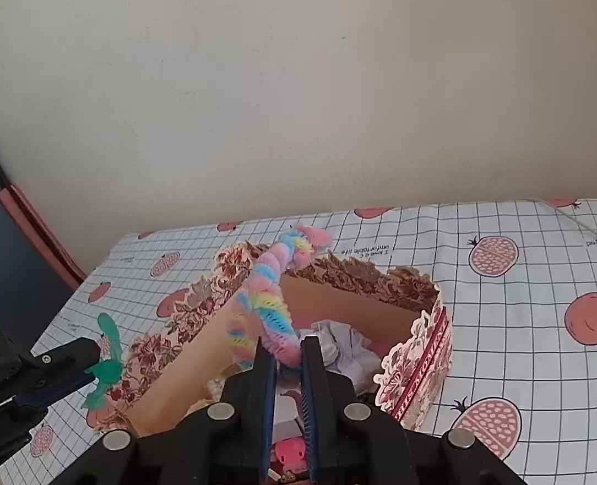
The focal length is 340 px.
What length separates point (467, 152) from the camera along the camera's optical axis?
17.68 inches

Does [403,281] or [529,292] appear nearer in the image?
[403,281]

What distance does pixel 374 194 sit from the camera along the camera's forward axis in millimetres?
559

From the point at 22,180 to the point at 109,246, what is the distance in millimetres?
581

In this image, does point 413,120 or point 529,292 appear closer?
point 529,292

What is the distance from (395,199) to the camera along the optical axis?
21.58 inches

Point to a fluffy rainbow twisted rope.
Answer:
(264, 309)

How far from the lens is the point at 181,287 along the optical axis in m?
0.537

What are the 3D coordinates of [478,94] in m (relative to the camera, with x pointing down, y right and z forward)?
(-0.205, 0.251, 0.388)

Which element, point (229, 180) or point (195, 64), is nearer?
point (195, 64)

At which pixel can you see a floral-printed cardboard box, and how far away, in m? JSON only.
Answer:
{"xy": [416, 353], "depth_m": 0.201}

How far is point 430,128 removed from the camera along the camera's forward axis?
45.1 cm

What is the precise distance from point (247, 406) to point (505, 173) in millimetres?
510

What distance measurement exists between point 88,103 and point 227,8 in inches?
18.36

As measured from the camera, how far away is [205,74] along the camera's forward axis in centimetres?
52.3

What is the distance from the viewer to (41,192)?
105.8 cm

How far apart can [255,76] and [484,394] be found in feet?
1.733

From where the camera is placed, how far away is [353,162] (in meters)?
0.537

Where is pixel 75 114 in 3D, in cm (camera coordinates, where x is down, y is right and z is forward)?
(-34.6, -58.3, 70.5)
